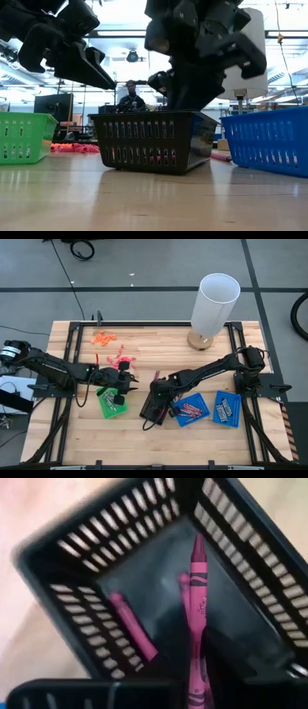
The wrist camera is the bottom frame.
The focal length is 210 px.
To aim at the magenta crayon located at [195, 612], must I shift up or down in what my camera sees?
Answer: up
How big is the sideways gap from the hand to the magenta crayon located at [195, 612], and which way? [cm]
Answer: left by 0.3
